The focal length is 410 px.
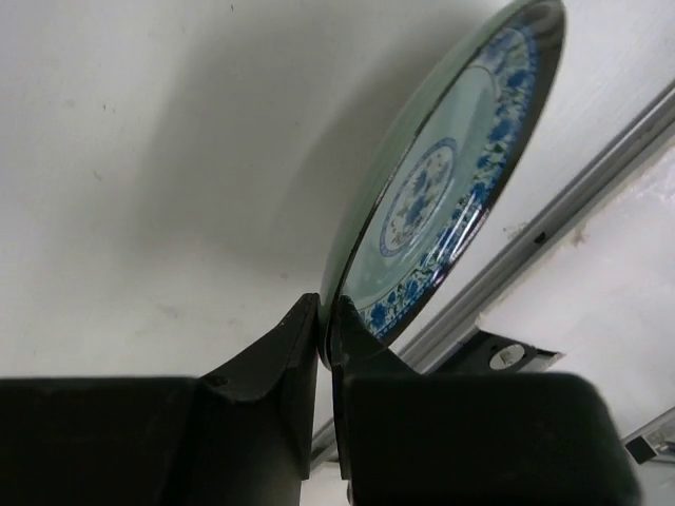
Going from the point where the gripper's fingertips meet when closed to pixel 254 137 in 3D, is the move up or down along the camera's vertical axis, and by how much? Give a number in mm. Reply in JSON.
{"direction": "up", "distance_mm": 65}

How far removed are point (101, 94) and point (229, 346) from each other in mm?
155

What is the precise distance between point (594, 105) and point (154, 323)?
0.825 ft

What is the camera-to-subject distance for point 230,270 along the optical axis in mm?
212

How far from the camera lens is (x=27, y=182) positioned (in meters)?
0.158

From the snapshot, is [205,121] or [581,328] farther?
[581,328]

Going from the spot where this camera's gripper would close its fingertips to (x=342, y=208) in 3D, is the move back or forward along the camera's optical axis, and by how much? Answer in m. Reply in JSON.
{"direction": "forward", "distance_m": 0.050}

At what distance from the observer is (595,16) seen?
17.0 centimetres

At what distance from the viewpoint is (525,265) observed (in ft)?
0.884

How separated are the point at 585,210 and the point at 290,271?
0.593 ft

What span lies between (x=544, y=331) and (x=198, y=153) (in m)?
0.290

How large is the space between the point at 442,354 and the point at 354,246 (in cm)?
22.7

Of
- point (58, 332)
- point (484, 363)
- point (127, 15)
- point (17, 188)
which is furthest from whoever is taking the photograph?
point (484, 363)

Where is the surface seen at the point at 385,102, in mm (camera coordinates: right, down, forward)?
(19, -64, 170)

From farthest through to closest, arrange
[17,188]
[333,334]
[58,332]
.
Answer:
[58,332]
[17,188]
[333,334]

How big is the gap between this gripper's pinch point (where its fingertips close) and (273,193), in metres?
0.064

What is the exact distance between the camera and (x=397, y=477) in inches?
1.15

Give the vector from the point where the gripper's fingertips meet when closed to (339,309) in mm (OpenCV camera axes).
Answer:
(5, -1, -24)

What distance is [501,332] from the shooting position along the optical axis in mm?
313

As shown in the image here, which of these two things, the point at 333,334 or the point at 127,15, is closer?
the point at 333,334

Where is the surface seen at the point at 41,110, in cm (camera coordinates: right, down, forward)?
(-10.5, -5.2, 14.3)

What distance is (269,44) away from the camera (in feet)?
0.475

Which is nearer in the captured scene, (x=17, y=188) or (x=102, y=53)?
(x=102, y=53)

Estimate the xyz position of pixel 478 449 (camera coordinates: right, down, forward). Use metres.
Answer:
(0.010, 0.014, 0.030)

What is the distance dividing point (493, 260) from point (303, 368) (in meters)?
0.198

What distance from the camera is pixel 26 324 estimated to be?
202mm

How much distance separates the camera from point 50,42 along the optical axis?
0.131m
